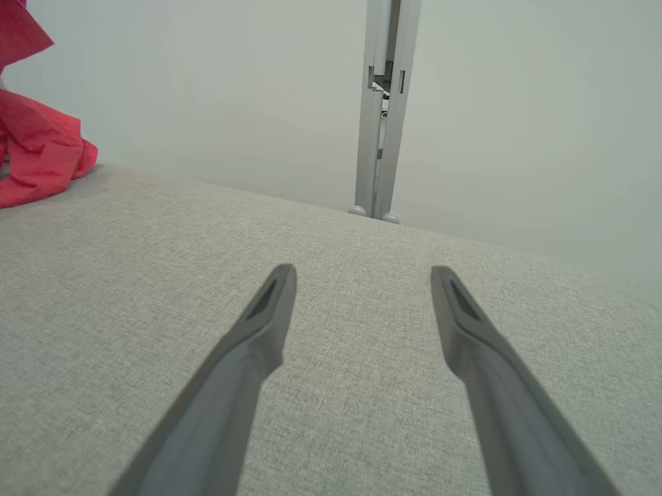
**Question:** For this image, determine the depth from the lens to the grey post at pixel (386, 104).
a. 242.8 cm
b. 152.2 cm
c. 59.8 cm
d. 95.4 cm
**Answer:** c

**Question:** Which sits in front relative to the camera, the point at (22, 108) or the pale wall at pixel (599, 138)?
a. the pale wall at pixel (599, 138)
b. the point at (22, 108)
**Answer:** b

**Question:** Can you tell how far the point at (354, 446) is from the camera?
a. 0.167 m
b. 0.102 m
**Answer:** a

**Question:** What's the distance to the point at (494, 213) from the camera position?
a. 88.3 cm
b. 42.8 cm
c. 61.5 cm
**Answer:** c

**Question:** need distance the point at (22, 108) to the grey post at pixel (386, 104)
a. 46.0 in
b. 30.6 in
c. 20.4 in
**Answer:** c

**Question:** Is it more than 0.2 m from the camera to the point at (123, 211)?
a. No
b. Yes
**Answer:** b

